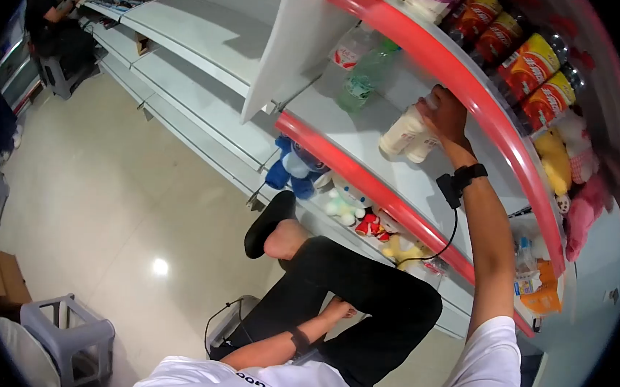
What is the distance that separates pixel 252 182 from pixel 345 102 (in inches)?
23.75

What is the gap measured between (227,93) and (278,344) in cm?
85.2

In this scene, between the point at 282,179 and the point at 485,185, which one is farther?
the point at 282,179

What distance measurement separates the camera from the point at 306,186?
74.0 cm

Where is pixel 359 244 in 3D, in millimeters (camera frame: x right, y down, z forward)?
(176, 182, 765)

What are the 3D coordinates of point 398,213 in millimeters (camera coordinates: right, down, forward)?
(217, 51, 517)

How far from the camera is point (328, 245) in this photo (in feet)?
1.967

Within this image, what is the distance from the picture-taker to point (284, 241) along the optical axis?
543mm

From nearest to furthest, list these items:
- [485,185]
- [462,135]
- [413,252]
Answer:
[485,185], [462,135], [413,252]

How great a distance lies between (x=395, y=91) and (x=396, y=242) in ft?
1.662

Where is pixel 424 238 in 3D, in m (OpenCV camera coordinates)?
(0.296, 0.118, 0.510)

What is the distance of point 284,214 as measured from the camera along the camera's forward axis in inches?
24.93

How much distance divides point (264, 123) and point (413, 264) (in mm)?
770

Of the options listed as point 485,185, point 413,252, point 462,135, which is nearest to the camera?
point 485,185

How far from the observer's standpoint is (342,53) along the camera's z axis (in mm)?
412

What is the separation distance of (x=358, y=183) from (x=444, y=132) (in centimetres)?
22.8

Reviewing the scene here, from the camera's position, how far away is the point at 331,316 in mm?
467

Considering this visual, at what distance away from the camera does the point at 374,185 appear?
19.54 inches

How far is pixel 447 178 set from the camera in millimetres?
368

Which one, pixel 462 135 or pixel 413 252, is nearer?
pixel 462 135

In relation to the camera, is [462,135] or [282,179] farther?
[282,179]

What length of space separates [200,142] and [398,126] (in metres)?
0.874

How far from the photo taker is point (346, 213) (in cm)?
70.6
